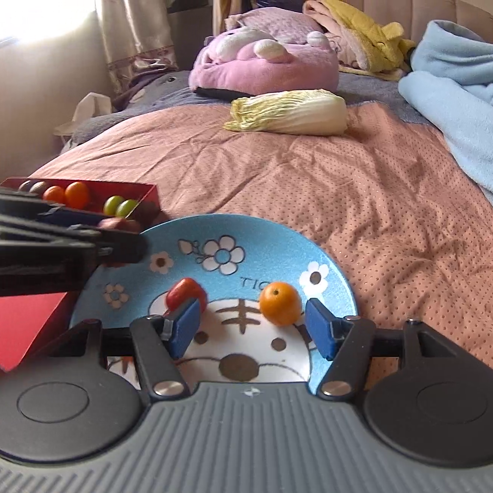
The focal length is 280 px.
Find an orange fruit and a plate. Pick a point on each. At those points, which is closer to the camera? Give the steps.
Orange fruit: at (279, 303), depth ≈ 18.4 cm
Plate: at (272, 242), depth ≈ 24.6 cm
Depths: 18.4 < 24.6
Closer to the camera: orange fruit
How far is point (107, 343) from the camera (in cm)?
7.9
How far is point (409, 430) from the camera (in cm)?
3.9
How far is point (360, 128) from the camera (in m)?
0.44
